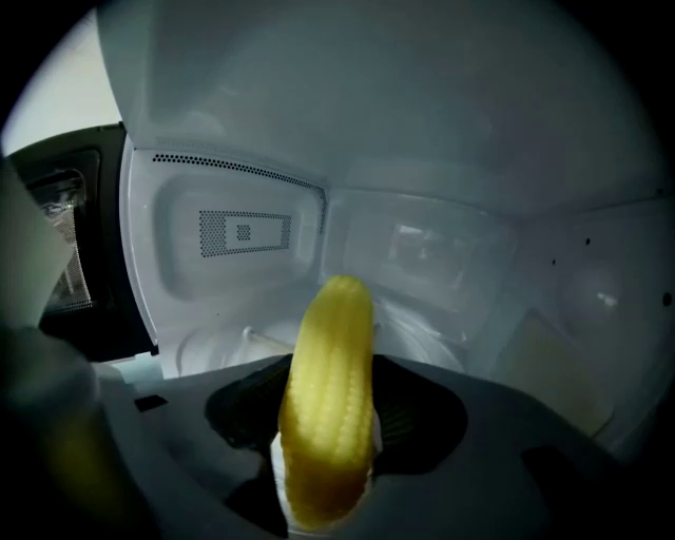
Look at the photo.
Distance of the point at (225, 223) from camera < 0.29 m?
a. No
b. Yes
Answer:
b
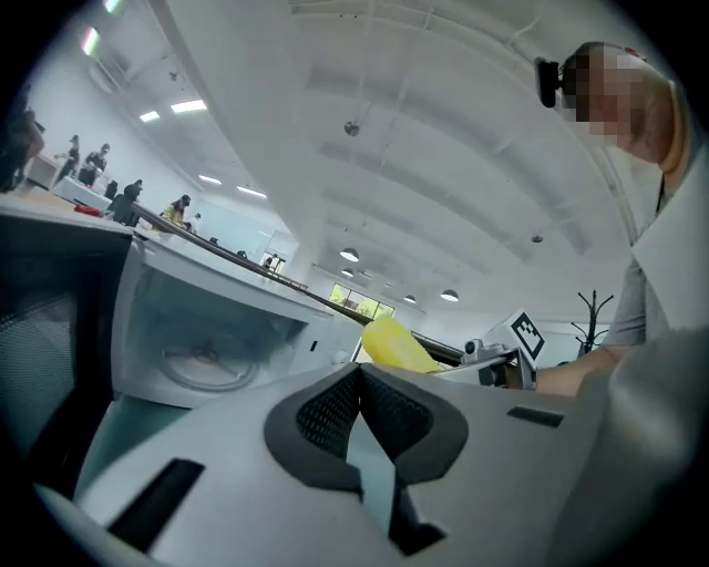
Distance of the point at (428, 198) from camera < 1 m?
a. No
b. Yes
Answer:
a
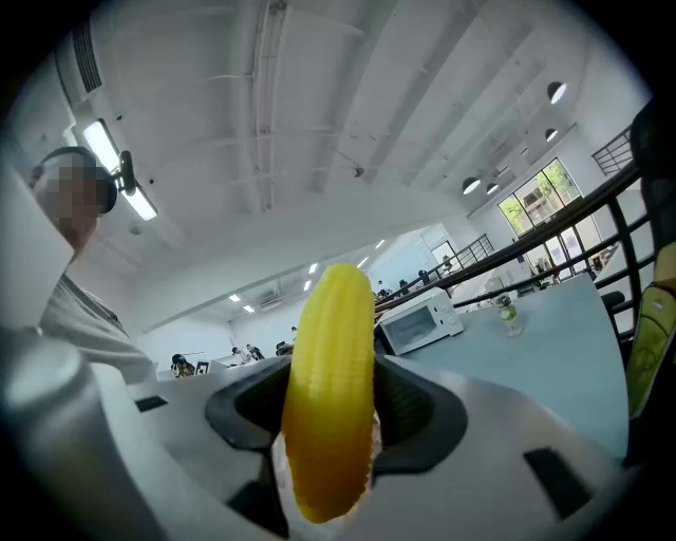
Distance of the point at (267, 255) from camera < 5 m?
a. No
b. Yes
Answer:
b
